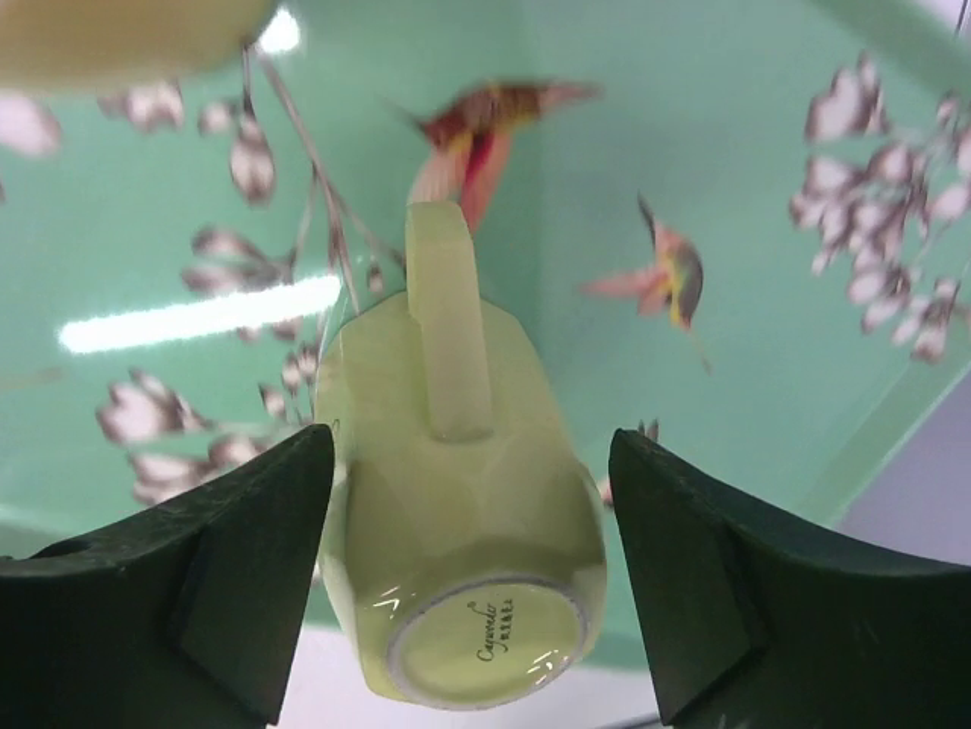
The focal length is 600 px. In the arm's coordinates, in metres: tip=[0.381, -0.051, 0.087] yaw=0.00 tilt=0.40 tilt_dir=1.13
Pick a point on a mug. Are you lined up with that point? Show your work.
Mug: pixel (463, 562)
Going straight down, the gripper lands at: (470, 437)
Gap right in the picture ≈ -0.007 m
Gap up in the picture ≈ -0.005 m
Picture right, in the arm's axes = (cos(yaw), sin(yaw)) = (cos(0.00), sin(0.00)) = (1.000, 0.000)
Picture up, in the arm's axes = (-sin(yaw), cos(yaw)) = (0.000, 1.000)
Move = gap right × picture right + gap up × picture up = -0.007 × (1.000, 0.000) + (-0.005) × (0.000, 1.000) = (-0.007, -0.005) m
Goal = tip + move = (0.381, -0.051) + (-0.007, -0.005) = (0.374, -0.056) m
Distance to move = √((-0.007)² + (-0.005)²) = 0.009 m
Lined up (within 0.02 m)? 0.009 < 0.02, so yes
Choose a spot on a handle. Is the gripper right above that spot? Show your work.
Handle: pixel (440, 254)
Going straight down, the gripper lands at: (470, 437)
Gap right in the picture ≈ -0.004 m
Gap up in the picture ≈ 0.040 m
Picture right, in the arm's axes = (cos(yaw), sin(yaw)) = (cos(0.00), sin(0.00)) = (1.000, 0.000)
Picture up, in the arm's axes = (-sin(yaw), cos(yaw)) = (0.000, 1.000)
Move = gap right × picture right + gap up × picture up = -0.004 × (1.000, 0.000) + 0.040 × (0.000, 1.000) = (-0.004, 0.040) m
Goal = tip + move = (0.381, -0.051) + (-0.004, 0.040) = (0.377, -0.011) m
Distance to move = √((-0.004)² + 0.040²) = 0.040 m
Lined up (within 0.02 m)? 0.040 ≥ 0.02, so no
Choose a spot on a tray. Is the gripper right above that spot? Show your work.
Tray: pixel (163, 340)
Going straight down, the gripper lands at: (470, 437)
Gap right in the picture ≈ -0.094 m
Gap up in the picture ≈ -0.005 m, after correcting for the viewing angle (in raw pixels, the point is above the landing spot)
Picture right, in the arm's axes = (cos(yaw), sin(yaw)) = (cos(0.00), sin(0.00)) = (1.000, 0.000)
Picture up, in the arm's axes = (-sin(yaw), cos(yaw)) = (0.000, 1.000)
Move = gap right × picture right + gap up × picture up = -0.094 × (1.000, 0.000) + (-0.005) × (0.000, 1.000) = (-0.094, -0.005) m
Goal = tip + move = (0.381, -0.051) + (-0.094, -0.005) = (0.287, -0.056) m
Distance to move = √((-0.094)² + (-0.005)²) = 0.094 m
Lined up (within 0.02 m)? 0.094 ≥ 0.02, so no
